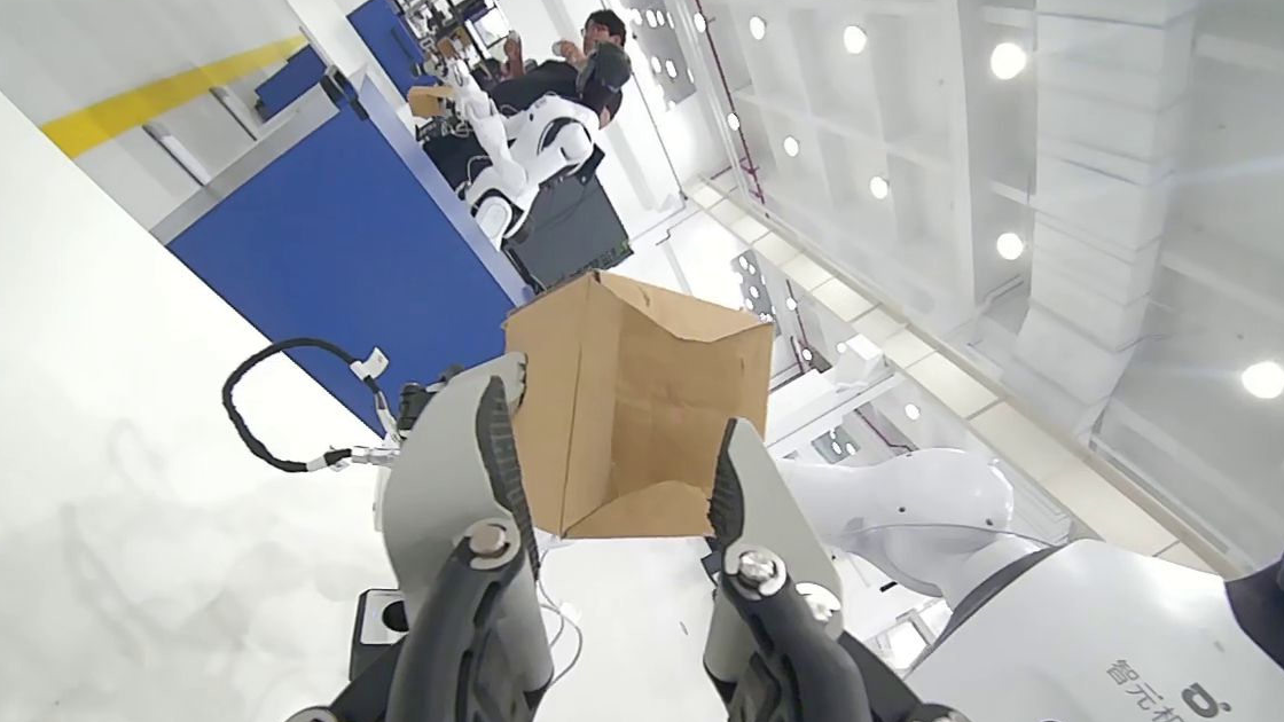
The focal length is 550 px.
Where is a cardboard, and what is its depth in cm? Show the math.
Location: (640, 375)
Edges: (638, 283), (643, 537)
Apparent size = √((643 − 638)² + (537 − 283)²) = 254 px
True size ≈ 8.0 cm
Distance = focal length × true size ÷ apparent size = 550 × 8.0 ÷ 254 = 17.3 cm
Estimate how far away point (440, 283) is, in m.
1.056
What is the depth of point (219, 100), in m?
2.142
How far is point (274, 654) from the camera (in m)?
0.359
